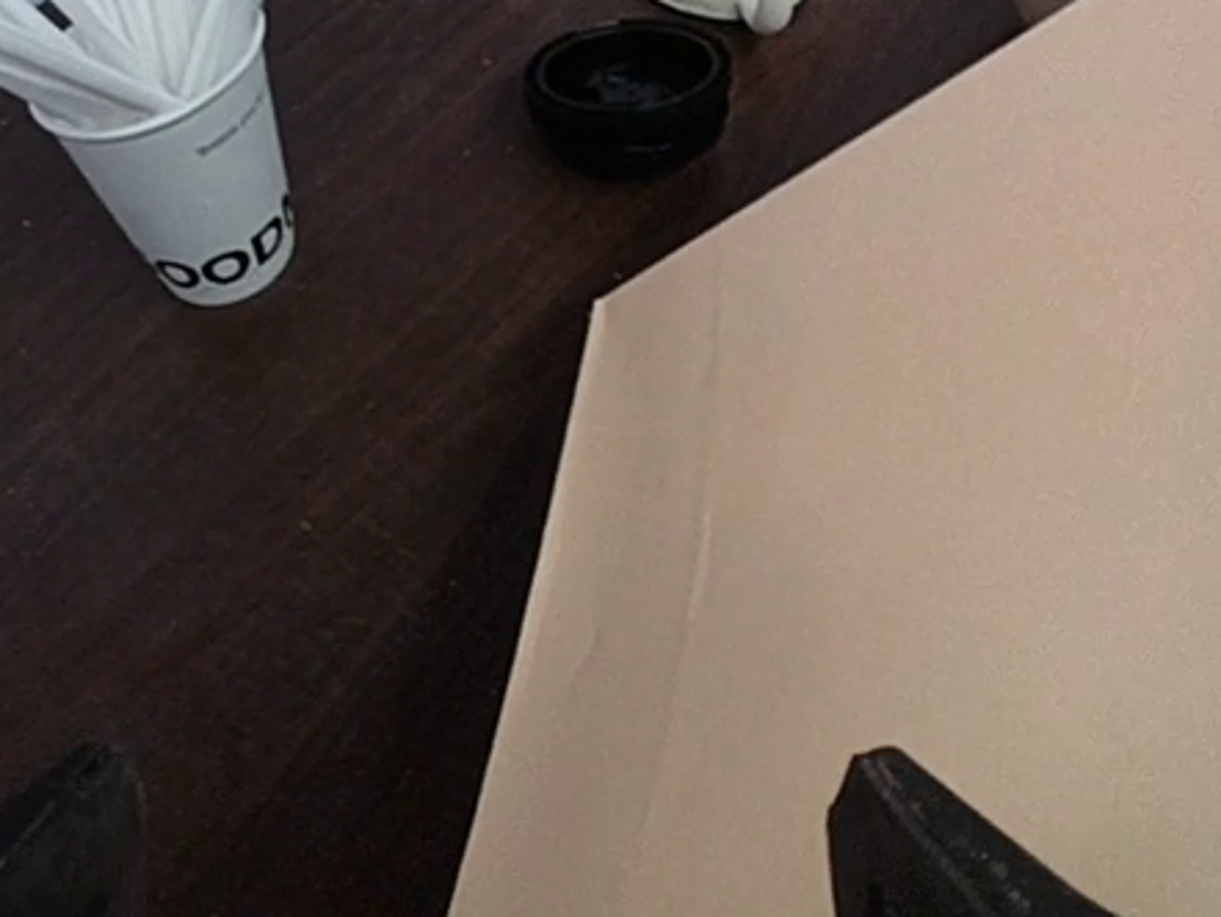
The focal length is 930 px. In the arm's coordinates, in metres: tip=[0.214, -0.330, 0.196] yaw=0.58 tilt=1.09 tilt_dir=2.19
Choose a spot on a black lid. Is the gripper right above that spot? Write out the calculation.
Black lid: at (611, 100)
Where the gripper would land: (534, 894)
Offset right in the picture ~ 0.042 m
Offset up in the picture ~ 0.306 m
Picture right, in the arm's axes = (cos(yaw), sin(yaw)) = (cos(0.58), sin(0.58)) = (0.836, 0.548)
Picture up, in the arm's axes = (-sin(yaw), cos(yaw)) = (-0.548, 0.836)
Move = offset right * picture right + offset up * picture up = 0.042 * (0.836, 0.548) + 0.306 * (-0.548, 0.836) = (-0.133, 0.279) m
Goal = tip + move = (0.214, -0.330) + (-0.133, 0.279) = (0.081, -0.051) m
Distance to move = sqrt((-0.133)**2 + 0.279**2) = 0.309 m
Lined up (within 0.02 m)? 0.309 >= 0.02, so no
